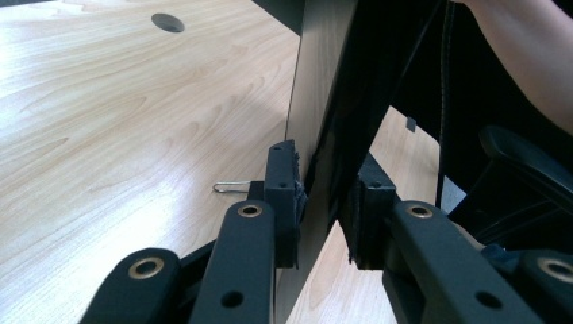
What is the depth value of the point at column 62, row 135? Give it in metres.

0.276 metres.

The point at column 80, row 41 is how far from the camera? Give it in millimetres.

Around 353 millimetres.

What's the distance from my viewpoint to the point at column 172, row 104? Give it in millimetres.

Roughly 358 millimetres.

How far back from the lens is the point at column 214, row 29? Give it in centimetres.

Roughly 50.0 centimetres from the viewpoint.

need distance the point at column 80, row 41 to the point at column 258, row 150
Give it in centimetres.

Best guess: 25.4 centimetres.

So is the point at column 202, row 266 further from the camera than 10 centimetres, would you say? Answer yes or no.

no

